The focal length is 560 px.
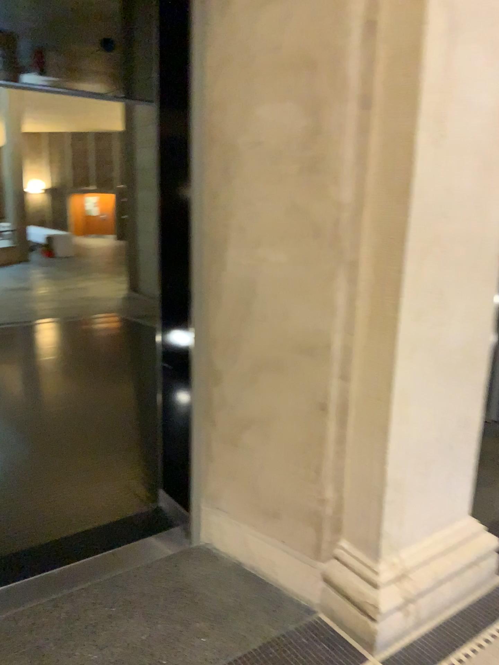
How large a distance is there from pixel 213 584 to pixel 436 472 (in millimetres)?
963

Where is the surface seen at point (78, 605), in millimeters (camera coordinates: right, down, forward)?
(-628, 1031, 2045)

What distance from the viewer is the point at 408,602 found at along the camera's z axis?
1.93 metres

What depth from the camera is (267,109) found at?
1877mm

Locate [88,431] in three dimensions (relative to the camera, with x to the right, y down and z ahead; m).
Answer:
(-1.06, 0.70, 3.69)

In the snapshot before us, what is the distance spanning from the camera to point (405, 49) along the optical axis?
1.61 m

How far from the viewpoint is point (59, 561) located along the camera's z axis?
2283mm

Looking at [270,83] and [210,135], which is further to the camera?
[210,135]

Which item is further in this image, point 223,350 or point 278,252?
point 223,350

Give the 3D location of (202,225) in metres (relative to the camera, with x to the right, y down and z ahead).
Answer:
(-0.17, -0.38, 2.11)

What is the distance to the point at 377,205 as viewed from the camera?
5.66 feet

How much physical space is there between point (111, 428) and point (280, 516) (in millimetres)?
1961

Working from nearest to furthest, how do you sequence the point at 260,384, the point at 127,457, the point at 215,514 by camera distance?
the point at 260,384 → the point at 215,514 → the point at 127,457

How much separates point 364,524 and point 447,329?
0.75m

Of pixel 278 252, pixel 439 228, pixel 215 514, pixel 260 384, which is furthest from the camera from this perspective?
pixel 215 514

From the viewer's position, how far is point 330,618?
1989 mm

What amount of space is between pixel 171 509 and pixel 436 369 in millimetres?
1472

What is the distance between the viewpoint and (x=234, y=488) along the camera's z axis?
7.43ft

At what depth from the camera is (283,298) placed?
1.95 m

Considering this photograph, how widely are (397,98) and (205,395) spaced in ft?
4.27

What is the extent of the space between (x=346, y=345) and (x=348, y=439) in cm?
34

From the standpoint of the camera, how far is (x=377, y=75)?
1.65 meters

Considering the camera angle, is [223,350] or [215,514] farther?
[215,514]
